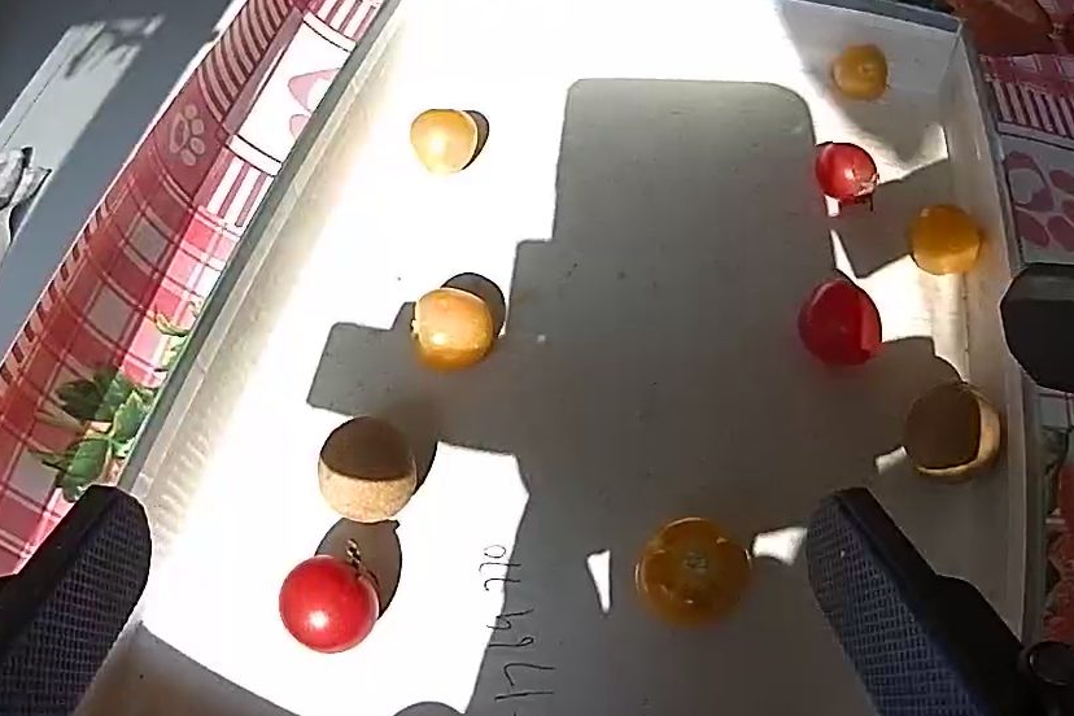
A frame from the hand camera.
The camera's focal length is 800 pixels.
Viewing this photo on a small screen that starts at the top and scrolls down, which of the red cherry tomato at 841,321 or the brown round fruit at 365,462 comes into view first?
the red cherry tomato

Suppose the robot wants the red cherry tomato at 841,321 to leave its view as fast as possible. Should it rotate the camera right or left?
left

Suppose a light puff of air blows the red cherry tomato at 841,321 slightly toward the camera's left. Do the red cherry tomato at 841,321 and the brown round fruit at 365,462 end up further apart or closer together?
closer together

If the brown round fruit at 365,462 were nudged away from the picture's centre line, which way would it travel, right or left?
left

